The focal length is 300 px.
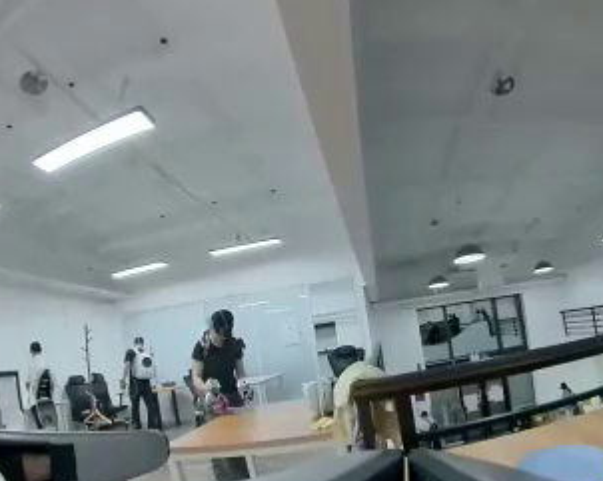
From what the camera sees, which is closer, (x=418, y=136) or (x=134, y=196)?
(x=418, y=136)

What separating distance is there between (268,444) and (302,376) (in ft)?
13.23

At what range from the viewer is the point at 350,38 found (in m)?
1.00

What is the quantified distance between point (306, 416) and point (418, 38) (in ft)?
9.97

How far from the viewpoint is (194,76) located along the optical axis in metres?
2.98

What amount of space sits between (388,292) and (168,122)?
18.000ft

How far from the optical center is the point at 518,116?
2943 millimetres

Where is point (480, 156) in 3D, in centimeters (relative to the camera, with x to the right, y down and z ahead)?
(241.4, -130.2, 375.7)

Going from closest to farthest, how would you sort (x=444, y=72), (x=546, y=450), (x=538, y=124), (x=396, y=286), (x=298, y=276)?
(x=546, y=450) < (x=444, y=72) < (x=538, y=124) < (x=298, y=276) < (x=396, y=286)

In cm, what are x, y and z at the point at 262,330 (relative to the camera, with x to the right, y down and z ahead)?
(-75.1, 158.8, 545.1)

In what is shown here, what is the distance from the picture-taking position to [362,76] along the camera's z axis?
110.67 inches

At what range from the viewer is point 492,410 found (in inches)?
229.65

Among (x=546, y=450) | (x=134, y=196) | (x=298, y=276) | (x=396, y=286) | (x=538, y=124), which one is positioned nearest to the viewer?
(x=546, y=450)

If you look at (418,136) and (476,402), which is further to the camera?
(476,402)

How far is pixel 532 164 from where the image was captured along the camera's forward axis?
3721 millimetres

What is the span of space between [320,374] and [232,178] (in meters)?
3.49

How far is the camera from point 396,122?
340.8 centimetres

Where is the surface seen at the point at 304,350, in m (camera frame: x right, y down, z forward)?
(-0.013, 1.926, 5.204)

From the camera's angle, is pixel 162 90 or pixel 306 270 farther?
pixel 306 270

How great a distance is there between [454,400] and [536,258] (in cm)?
432.5

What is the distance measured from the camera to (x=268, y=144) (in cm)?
407.7

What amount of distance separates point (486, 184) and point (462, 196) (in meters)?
0.49

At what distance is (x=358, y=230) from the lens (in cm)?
280.9
